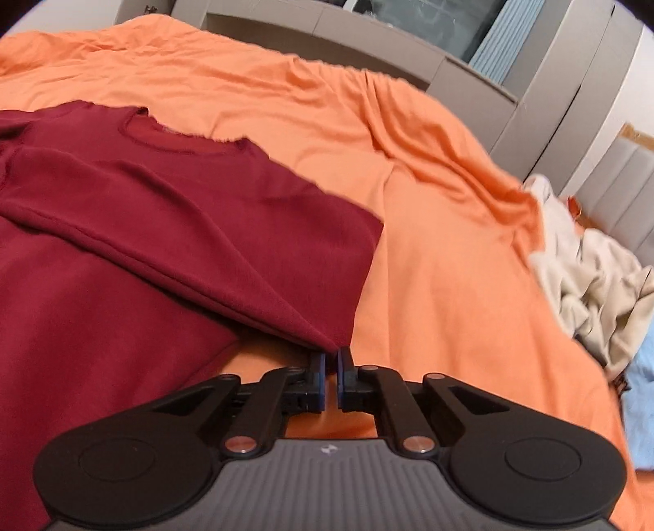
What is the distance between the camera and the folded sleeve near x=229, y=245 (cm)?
18.1 centimeters
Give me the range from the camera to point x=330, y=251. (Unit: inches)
8.3 inches
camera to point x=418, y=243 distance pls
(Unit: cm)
26.3 centimeters
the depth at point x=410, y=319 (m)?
0.208 meters
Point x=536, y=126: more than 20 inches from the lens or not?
Yes
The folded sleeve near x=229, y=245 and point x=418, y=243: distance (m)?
0.164 meters
